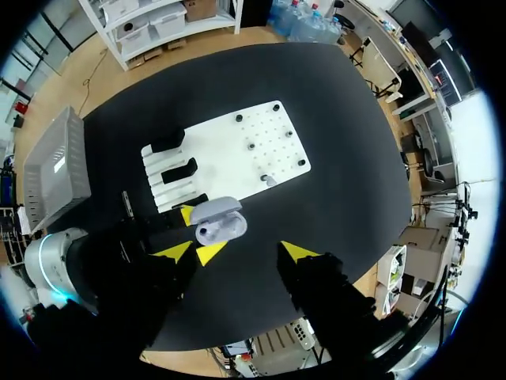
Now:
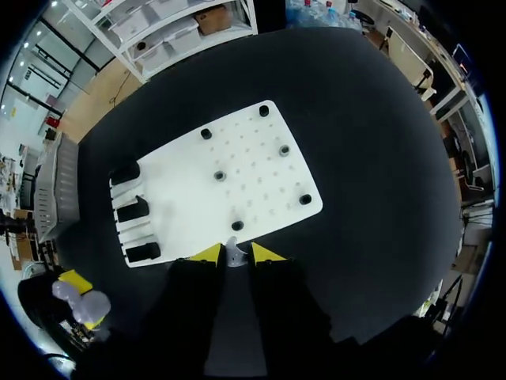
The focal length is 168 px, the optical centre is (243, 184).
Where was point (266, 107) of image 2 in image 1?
[277, 105]
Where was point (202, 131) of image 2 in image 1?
[237, 116]
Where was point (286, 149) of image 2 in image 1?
[290, 133]
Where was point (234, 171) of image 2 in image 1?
[258, 144]
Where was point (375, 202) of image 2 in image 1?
[341, 168]
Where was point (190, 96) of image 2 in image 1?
[219, 87]
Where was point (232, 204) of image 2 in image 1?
[258, 165]
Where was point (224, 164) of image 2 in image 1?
[252, 139]
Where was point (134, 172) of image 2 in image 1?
[179, 141]
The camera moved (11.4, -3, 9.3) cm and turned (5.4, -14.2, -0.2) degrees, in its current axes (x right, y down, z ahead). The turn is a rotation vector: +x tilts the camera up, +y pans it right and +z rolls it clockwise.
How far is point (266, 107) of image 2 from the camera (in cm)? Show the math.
Match in image 1: (277, 105)
Lens distortion: too large to triangulate
Depth ≈ 19.1 cm
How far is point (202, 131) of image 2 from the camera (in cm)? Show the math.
Match in image 1: (237, 116)
Lens distortion: small
Corrected for the turn = (237, 116) rotated by (-5.4, 14.2, 0.2) degrees = (279, 133)
Parallax in x = 279 − 202 = 77 px
Pixels from centre = 279 − 243 = 36 px
Depth = (focal length × move right − pixels from centre × move ahead) ÷ parallax = (168 × 11.4 − 36 × 9.3) ÷ 77 = (1915.2 − 334.8) ÷ 77 = 1580.4 ÷ 77 = 20.5 cm
